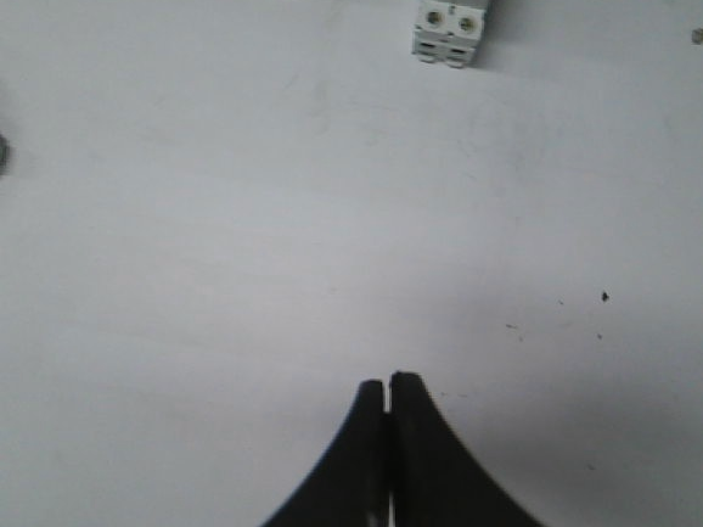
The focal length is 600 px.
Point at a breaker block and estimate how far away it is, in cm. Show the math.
Location: (454, 20)
Edge pixels: (417, 13), (484, 28)
Apparent size = √((484 - 417)² + (28 - 13)²) = 69 px
True size ≈ 3.6 cm
Distance from the camera = focal length · true size / apparent size = 600 · 3.6 / 69 = 31.3 cm
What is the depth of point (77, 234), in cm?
35.6
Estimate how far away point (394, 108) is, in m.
0.360
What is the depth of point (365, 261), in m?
0.356
